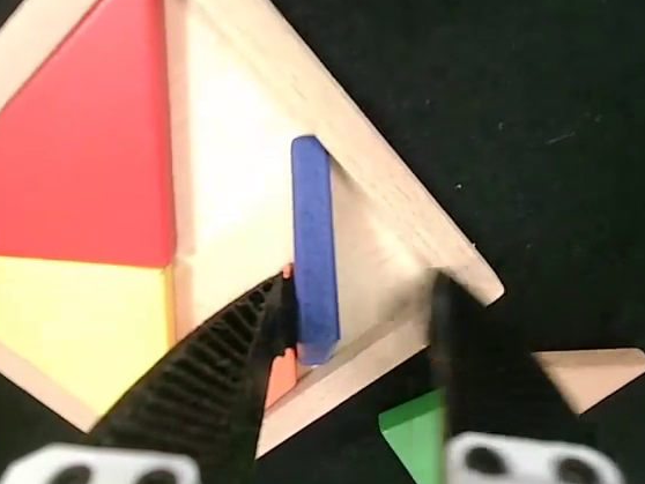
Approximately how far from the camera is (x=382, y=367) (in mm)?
146

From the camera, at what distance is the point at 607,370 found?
142mm

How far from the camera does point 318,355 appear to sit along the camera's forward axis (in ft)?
0.417

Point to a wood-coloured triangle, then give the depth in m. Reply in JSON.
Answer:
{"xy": [593, 373], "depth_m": 0.143}

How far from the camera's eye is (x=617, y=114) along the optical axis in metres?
0.117

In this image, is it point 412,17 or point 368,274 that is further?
point 368,274

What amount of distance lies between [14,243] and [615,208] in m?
0.152

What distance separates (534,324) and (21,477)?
4.82 inches

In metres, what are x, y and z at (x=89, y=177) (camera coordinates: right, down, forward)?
(-0.055, -0.015, 0.128)

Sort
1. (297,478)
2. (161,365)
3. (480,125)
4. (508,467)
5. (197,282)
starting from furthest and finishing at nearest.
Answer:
1. (297,478)
2. (197,282)
3. (480,125)
4. (161,365)
5. (508,467)

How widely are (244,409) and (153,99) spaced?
7.1cm

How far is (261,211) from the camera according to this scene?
13.4 cm

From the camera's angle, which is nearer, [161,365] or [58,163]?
[161,365]

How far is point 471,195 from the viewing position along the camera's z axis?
12.8 centimetres

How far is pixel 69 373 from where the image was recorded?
0.514 feet

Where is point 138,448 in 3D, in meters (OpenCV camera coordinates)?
(-0.028, 0.032, 0.083)

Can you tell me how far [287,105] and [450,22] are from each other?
0.133 ft

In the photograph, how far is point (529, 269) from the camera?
0.447 feet
